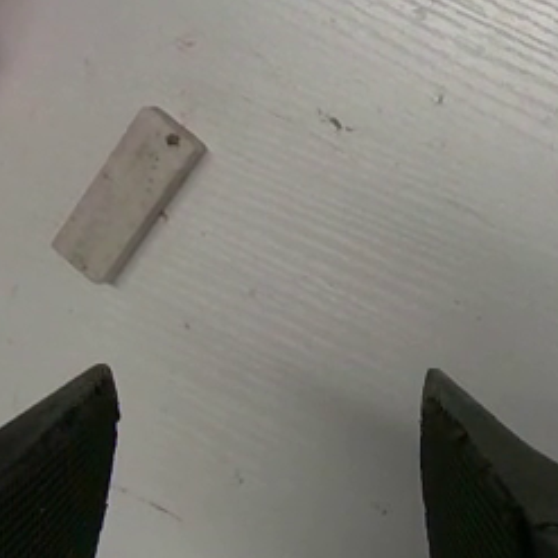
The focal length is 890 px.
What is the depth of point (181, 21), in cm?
26.3
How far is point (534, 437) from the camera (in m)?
0.258
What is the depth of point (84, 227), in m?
0.271
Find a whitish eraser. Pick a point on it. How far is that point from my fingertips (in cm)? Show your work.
Where the fingertips would meet: pixel (265, 390), depth: about 14.9 cm
Whitish eraser: pixel (159, 152), depth: about 26.0 cm
Forward = object depth - fingertip depth = 26.0 - 14.9 = 11.1 cm
Right of the fingertips: about -3.6 cm
Down from the fingertips: about -5.7 cm
Total distance = sqrt(forward^2 + right^2 + down^2) = sqrt(11.1^2 + (-3.6)^2 + (-5.7)^2) = 13.0 cm
